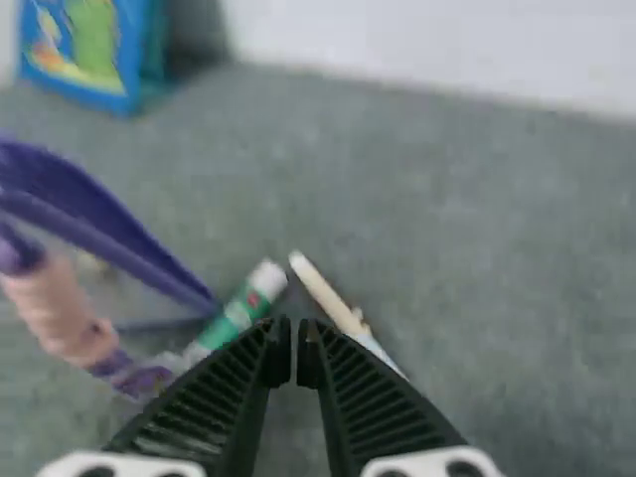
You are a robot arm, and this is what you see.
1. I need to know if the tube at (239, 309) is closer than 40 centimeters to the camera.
yes
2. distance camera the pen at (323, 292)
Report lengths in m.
about 0.287 meters
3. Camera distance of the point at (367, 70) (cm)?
about 46.8 centimeters
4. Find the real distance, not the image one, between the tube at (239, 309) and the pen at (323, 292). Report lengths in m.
about 0.053 meters
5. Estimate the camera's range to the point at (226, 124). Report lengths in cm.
about 44.4 centimeters
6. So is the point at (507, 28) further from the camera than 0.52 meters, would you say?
no
